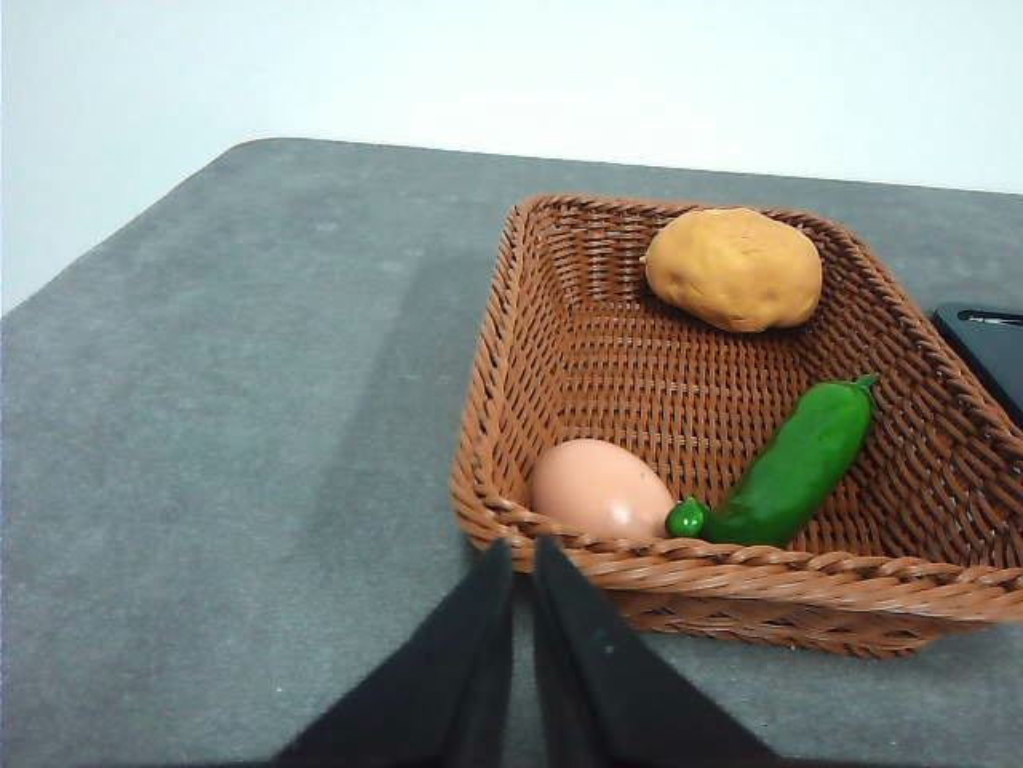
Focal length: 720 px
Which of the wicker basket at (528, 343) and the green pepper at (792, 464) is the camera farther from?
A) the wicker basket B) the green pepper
A
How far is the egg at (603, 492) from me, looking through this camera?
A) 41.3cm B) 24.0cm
B
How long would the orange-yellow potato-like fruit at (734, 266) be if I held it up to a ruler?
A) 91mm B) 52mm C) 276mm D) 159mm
A
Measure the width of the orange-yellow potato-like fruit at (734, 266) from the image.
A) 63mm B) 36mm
A
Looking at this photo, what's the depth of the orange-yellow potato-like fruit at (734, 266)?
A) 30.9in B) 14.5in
B
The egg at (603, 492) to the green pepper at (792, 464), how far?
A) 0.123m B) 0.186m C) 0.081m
C
